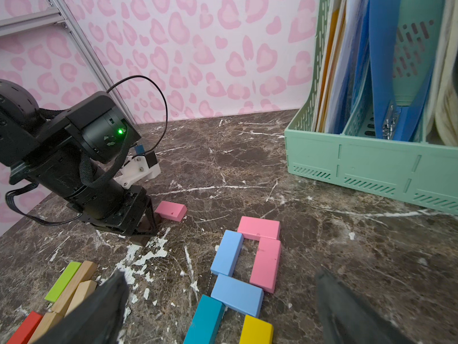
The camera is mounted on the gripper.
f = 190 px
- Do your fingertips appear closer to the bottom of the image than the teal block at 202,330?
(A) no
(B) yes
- (A) no
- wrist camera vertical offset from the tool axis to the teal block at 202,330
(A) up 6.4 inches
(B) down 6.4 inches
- (B) down 6.4 inches
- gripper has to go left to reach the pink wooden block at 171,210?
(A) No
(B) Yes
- (B) Yes
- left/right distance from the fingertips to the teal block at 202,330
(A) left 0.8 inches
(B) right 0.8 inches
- (A) left 0.8 inches
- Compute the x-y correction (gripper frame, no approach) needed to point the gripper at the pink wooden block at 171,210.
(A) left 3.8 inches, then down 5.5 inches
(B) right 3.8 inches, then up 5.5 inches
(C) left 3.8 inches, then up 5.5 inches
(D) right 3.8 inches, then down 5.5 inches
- (A) left 3.8 inches, then down 5.5 inches
